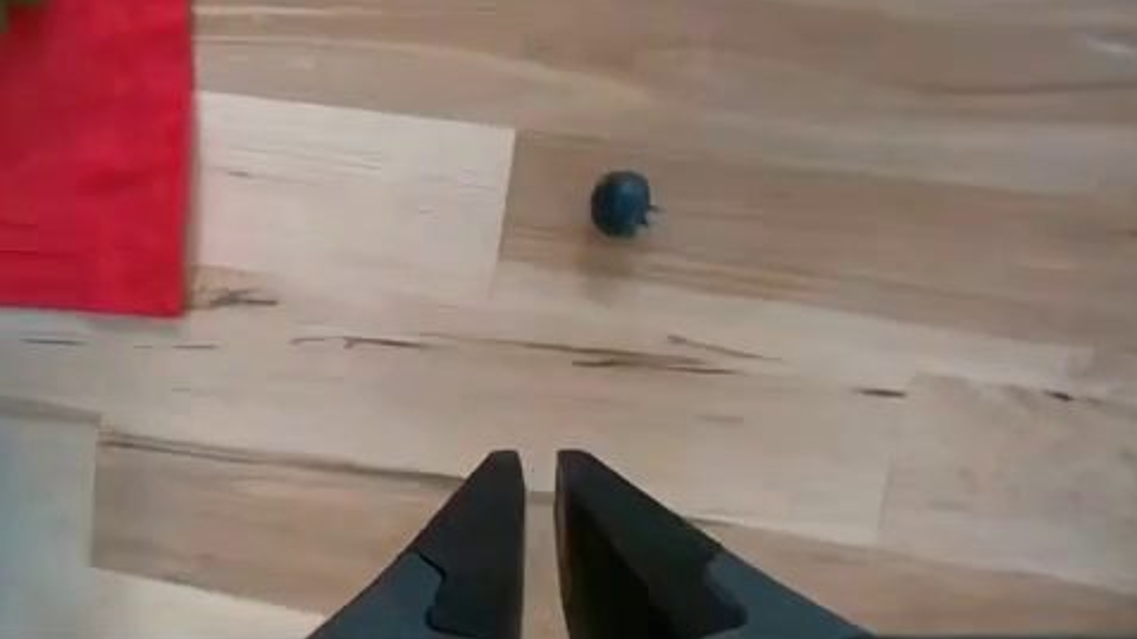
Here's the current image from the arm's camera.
The real width of the small dark blue berry is roughly 1.3 centimeters.
From where the picture was taken, the small dark blue berry is about 17.6 centimeters away.
